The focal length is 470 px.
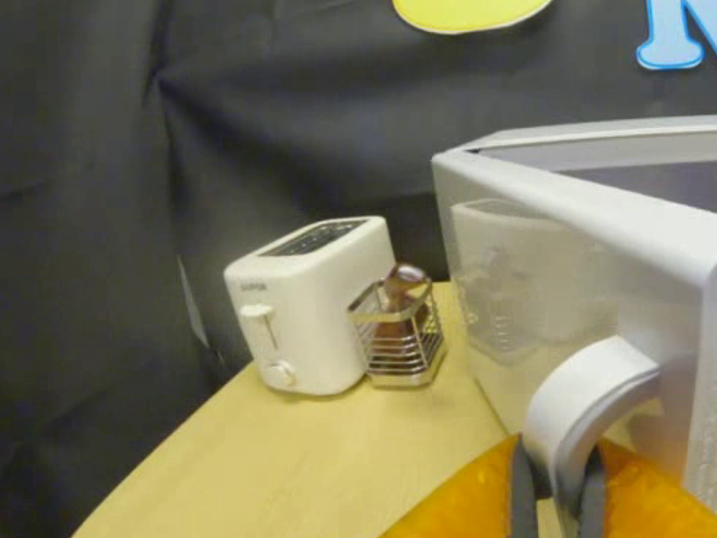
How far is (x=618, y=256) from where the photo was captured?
0.354 feet

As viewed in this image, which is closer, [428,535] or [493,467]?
[428,535]

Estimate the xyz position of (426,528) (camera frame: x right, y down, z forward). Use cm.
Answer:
(0.9, 6.9, 9.4)

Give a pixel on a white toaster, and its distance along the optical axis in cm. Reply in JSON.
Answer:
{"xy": [309, 307], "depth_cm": 49.6}

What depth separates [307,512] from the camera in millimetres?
357

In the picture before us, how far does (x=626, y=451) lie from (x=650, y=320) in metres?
0.05

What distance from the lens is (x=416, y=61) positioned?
687 millimetres

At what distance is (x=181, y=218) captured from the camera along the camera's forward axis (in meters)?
0.96

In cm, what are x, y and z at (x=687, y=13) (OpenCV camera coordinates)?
(48.5, -47.8, 50.0)

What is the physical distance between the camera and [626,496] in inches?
3.48

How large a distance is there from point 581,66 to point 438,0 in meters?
0.27

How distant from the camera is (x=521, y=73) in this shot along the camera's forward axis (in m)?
0.64

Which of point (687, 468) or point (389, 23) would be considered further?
point (389, 23)

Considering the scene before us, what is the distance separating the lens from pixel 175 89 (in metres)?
0.86

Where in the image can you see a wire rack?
[400,327]

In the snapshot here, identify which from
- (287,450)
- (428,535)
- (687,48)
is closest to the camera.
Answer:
(428,535)

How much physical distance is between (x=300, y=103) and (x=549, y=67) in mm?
431

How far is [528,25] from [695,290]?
71.5cm

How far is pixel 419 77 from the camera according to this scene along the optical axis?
695 millimetres
